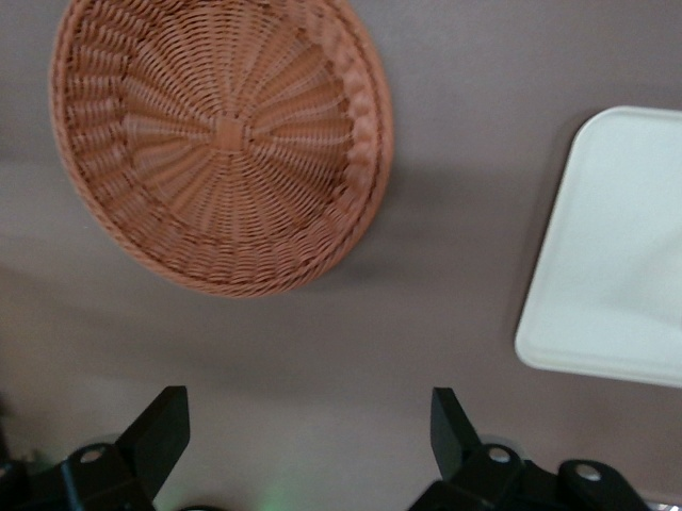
Compute the distance from the fingertips to the round reddish-brown basket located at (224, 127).
~30.1 centimeters.
